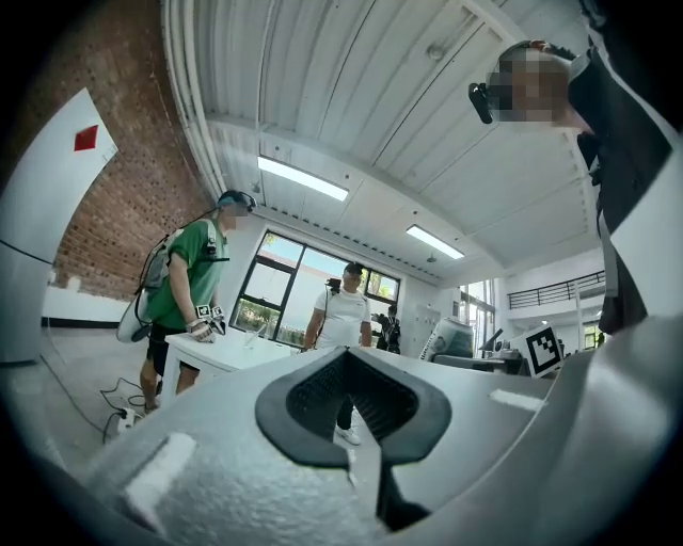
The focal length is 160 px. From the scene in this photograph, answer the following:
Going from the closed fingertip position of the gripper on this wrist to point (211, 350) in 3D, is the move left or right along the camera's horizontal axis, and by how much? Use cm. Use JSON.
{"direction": "left", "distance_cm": 62.7}

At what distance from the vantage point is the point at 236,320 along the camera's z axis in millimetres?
2733

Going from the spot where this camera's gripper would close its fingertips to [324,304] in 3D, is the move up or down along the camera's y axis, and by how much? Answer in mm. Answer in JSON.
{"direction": "down", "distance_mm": 261}

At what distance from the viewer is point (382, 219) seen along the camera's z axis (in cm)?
264.1

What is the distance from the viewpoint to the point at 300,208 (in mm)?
2878

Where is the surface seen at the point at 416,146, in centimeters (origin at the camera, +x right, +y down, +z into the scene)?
(77.1, -129.5, 137.8)

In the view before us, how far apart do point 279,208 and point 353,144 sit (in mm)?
2045

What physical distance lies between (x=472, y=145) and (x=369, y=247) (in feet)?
9.021

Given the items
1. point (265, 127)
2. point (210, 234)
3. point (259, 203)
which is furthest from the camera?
point (259, 203)

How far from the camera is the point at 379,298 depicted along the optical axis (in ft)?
12.712

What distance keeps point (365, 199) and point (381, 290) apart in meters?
2.358

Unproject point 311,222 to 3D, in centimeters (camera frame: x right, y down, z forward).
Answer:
(-68.2, -97.0, 324.8)

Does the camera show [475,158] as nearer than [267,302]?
Yes

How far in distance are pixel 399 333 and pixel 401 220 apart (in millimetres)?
2147

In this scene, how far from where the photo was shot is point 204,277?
0.713 meters

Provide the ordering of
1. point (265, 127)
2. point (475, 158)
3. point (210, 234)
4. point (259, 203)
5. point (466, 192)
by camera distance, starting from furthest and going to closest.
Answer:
1. point (259, 203)
2. point (466, 192)
3. point (265, 127)
4. point (475, 158)
5. point (210, 234)

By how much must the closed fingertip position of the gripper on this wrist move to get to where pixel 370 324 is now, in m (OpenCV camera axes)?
(0.244, 0.471, 1.335)

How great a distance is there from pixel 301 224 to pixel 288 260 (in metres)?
0.821

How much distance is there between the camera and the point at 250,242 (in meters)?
2.902

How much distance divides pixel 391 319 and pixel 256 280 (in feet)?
9.361

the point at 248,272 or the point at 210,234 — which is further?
the point at 248,272

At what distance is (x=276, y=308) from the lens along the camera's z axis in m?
3.041

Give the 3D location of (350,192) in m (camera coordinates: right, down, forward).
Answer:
(0.100, -1.132, 2.252)

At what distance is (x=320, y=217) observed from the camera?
9.843 ft

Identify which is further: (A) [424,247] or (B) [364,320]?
(A) [424,247]

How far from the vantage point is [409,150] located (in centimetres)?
145.1

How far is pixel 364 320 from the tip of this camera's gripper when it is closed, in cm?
138.7
